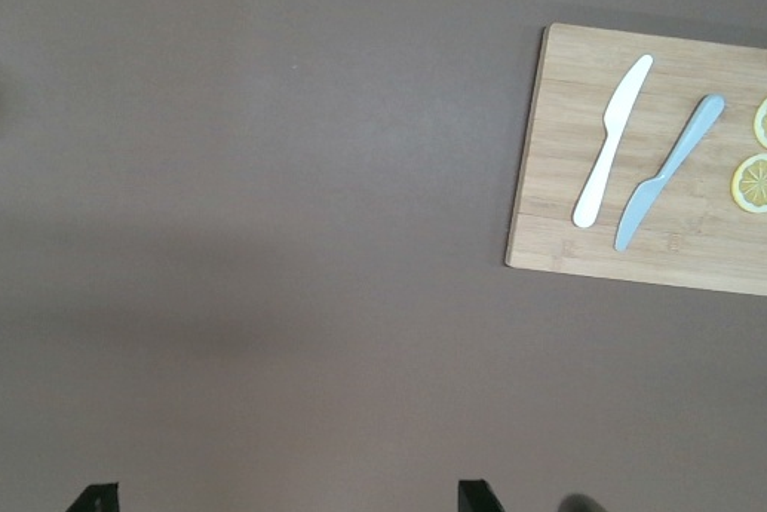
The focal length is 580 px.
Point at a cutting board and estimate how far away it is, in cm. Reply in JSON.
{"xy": [700, 242], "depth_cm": 59.3}
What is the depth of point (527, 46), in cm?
56.4
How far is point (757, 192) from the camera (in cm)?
58.5
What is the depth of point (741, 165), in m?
0.579
